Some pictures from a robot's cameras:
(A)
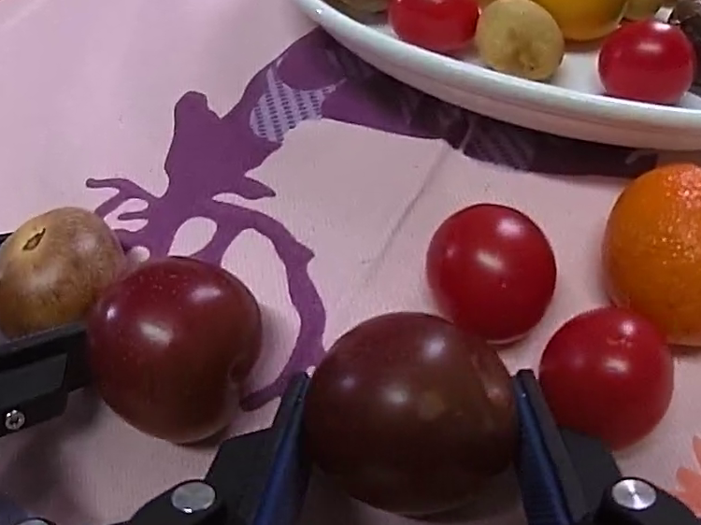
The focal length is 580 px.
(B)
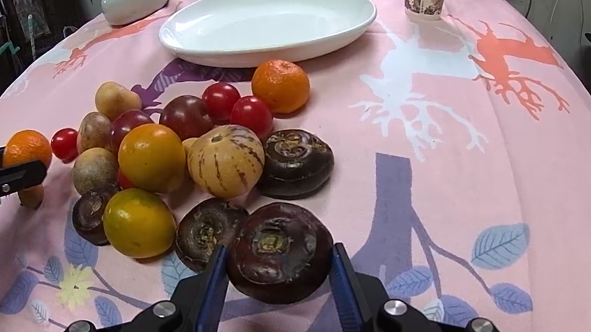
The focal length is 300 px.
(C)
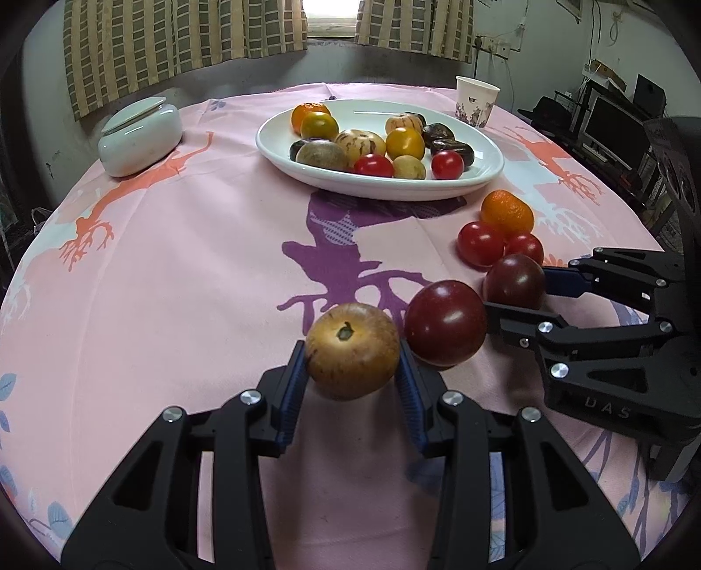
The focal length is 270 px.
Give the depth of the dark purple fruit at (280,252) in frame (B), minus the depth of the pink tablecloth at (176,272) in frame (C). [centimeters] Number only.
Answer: -4.7
